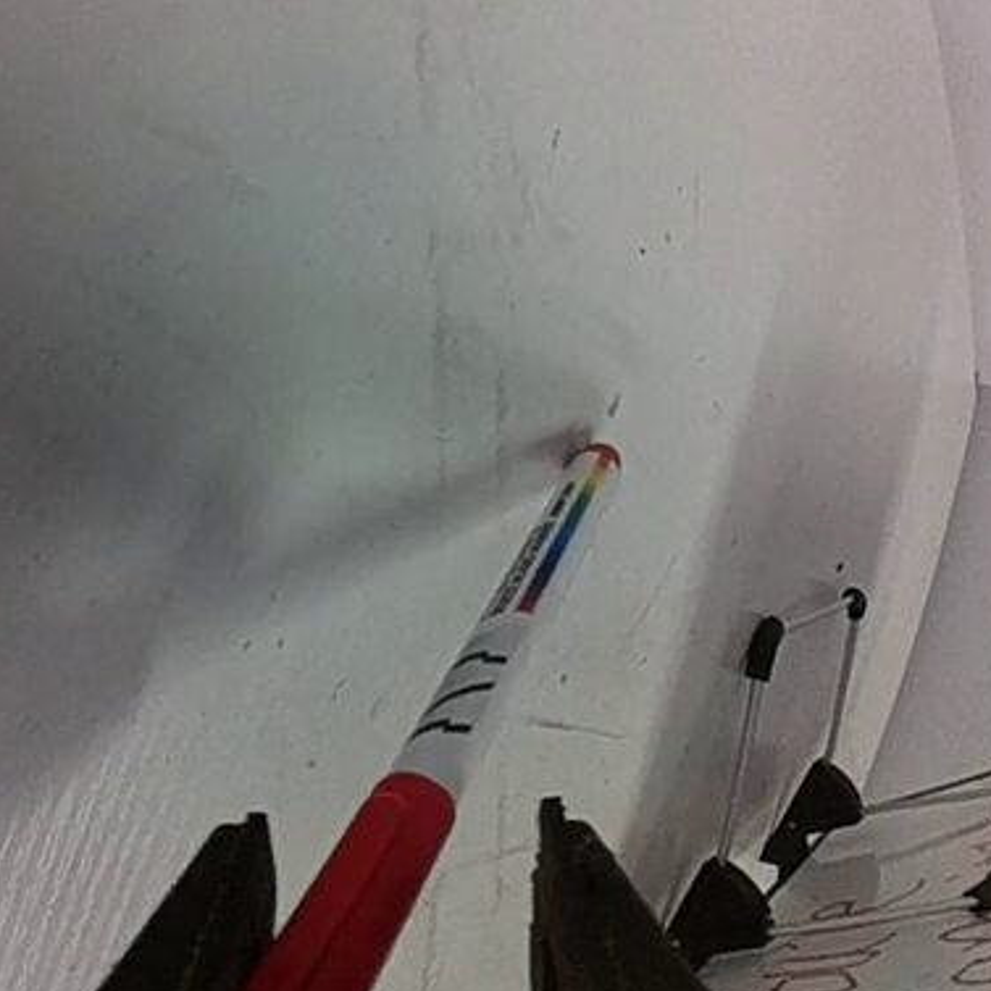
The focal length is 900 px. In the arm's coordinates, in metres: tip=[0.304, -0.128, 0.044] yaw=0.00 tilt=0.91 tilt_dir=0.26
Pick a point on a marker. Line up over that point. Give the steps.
Marker: at (311, 984)
Where the gripper would land: (188, 723)
Error right in the picture ~ -0.023 m (measured parallel to the ground, though from here the point appears right of the landing spot)
Error up in the picture ~ 0.002 m
Picture right, in the arm's axes = (cos(yaw), sin(yaw)) = (cos(0.00), sin(0.00)) = (1.000, 0.000)
Picture up, in the arm's axes = (-sin(yaw), cos(yaw)) = (0.000, 1.000)
Move = error right * picture right + error up * picture up = -0.023 * (1.000, 0.000) + 0.002 * (0.000, 1.000) = (-0.023, 0.002) m
New position = tip + move = (0.304, -0.128) + (-0.023, 0.002) = (0.281, -0.126) m
Length of the move = sqrt((-0.023)**2 + 0.002**2) = 0.023 m
Lined up before moving (within 0.02 m)? 0.023 >= 0.02, so no
